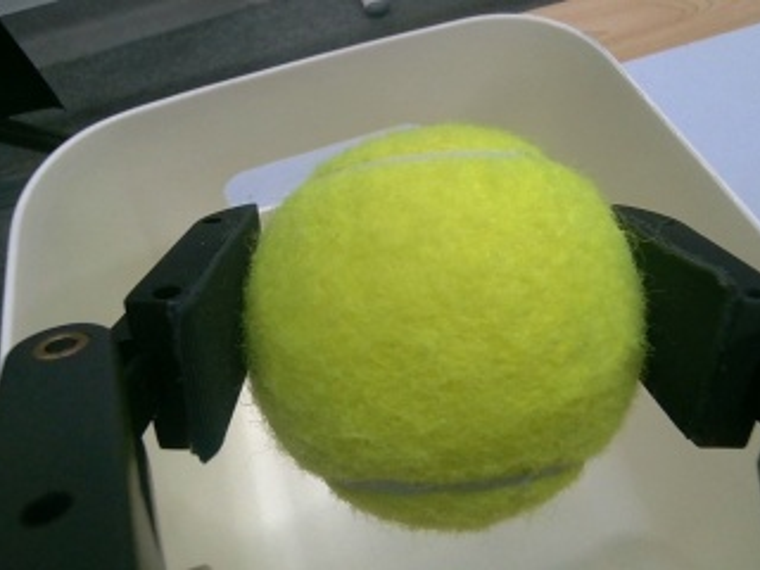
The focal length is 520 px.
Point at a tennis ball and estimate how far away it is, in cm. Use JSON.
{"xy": [445, 298], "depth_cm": 7.5}
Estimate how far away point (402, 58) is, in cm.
17.3
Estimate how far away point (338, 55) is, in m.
0.165
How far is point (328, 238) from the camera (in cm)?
8.1
